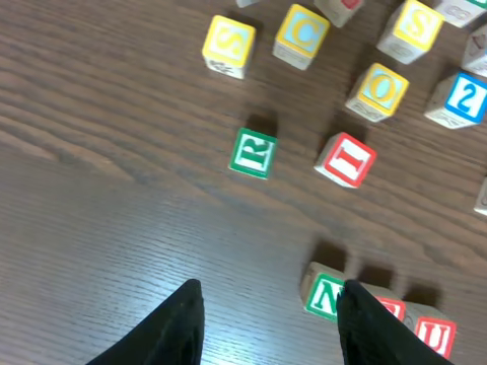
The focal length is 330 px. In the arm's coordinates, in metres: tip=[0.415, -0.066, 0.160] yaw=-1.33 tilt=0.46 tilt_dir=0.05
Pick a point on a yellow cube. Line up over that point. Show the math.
Yellow cube: at (228, 46)
Spot straight below the gripper: (247, 224)
Error right in the picture ~ -0.015 m
Error up in the picture ~ 0.127 m
Picture right, in the arm's axes = (cos(yaw), sin(yaw)) = (cos(-1.33), sin(-1.33)) = (0.238, -0.971)
Picture up, in the arm's axes = (-sin(yaw), cos(yaw)) = (0.971, 0.238)
Move = error right * picture right + error up * picture up = -0.015 * (0.238, -0.971) + 0.127 * (0.971, 0.238) = (0.120, 0.045) m
Target = tip + move = (0.415, -0.066) + (0.120, 0.045) = (0.535, -0.021) m
Distance to move = sqrt(0.120**2 + 0.045**2) = 0.128 m
Already lined up (within 0.02 m)? 0.128 >= 0.02, so no
